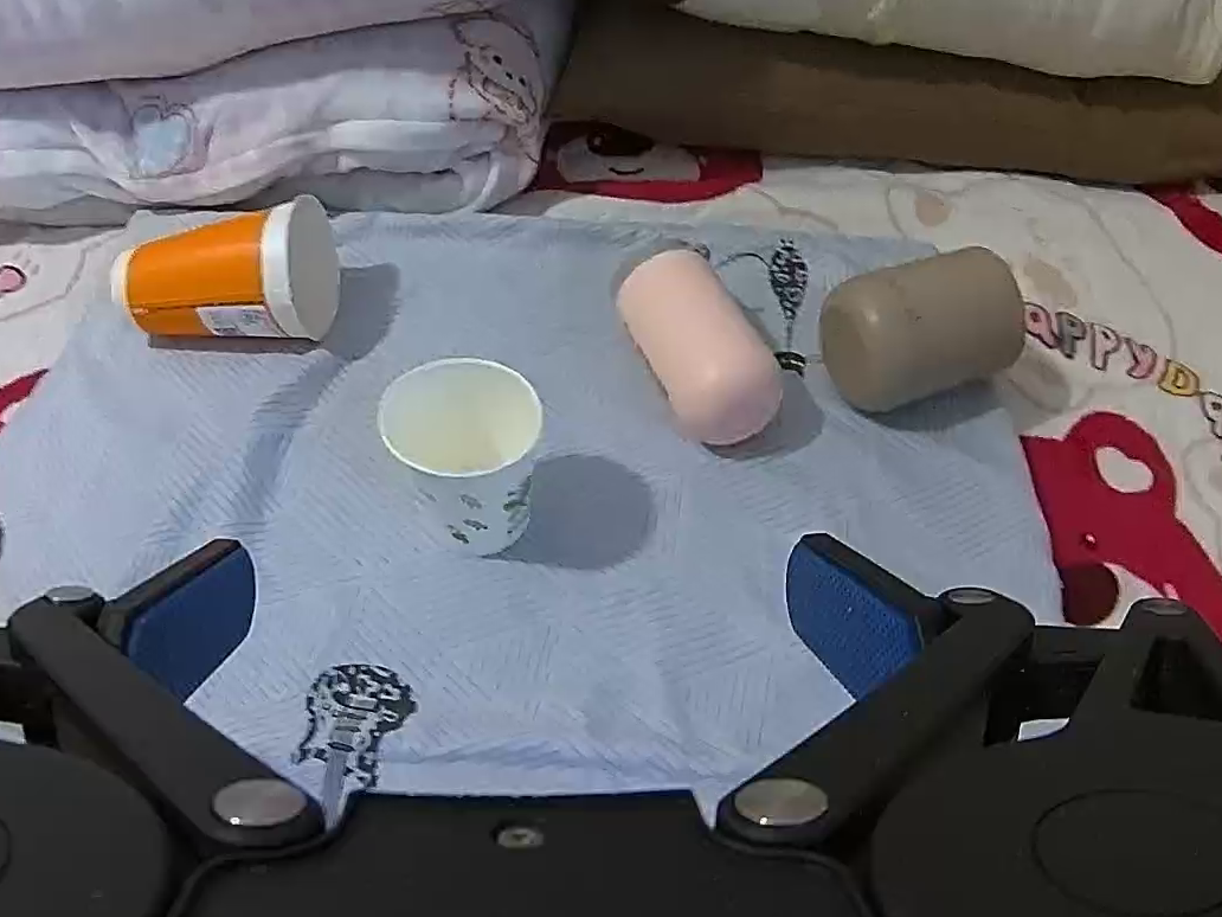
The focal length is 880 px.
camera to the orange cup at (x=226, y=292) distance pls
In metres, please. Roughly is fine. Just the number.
0.49
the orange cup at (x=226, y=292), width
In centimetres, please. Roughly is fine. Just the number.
7
